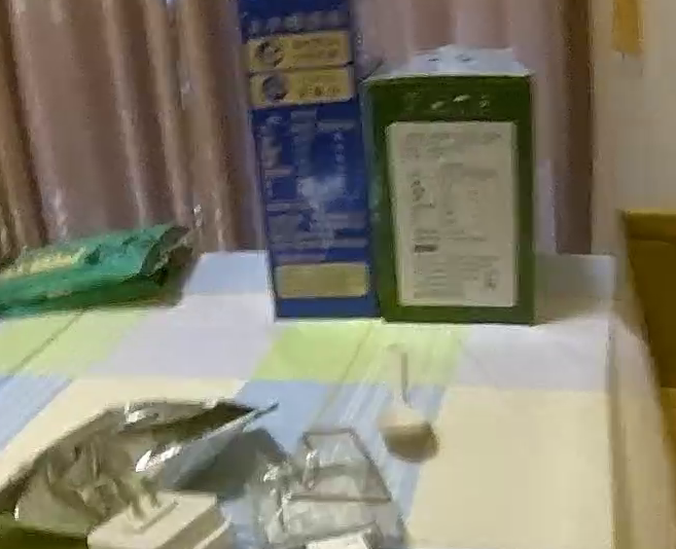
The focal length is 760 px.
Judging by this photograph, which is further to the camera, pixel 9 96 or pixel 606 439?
pixel 9 96

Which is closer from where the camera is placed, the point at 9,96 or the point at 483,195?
the point at 483,195

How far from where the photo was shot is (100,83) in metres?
1.618

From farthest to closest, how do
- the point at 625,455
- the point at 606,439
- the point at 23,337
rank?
the point at 23,337 > the point at 606,439 > the point at 625,455

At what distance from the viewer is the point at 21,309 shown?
72.2 centimetres

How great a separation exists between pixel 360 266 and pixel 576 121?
1.000 meters

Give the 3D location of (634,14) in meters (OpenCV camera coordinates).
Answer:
(0.413, -0.387, 0.998)

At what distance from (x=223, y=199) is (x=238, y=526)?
127.0 centimetres

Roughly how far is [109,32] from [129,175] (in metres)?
0.327

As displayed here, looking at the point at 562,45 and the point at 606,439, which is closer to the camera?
the point at 606,439

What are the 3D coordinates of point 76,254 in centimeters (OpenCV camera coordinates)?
(-25.2, -2.6, 72.4)

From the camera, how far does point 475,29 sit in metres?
1.450

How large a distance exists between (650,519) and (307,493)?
0.626ft

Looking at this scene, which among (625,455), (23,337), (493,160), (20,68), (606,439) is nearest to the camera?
(625,455)

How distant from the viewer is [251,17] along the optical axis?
22.28 inches

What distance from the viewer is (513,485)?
41.3 cm

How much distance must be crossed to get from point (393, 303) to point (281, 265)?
97 mm

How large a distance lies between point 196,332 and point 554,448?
12.91 inches

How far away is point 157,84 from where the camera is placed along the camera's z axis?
156.2cm

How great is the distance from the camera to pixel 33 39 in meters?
1.582

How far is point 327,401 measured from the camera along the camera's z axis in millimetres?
518

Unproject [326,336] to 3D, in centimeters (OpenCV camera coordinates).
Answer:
(-0.9, 5.0, 61.4)

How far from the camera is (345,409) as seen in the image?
508 millimetres
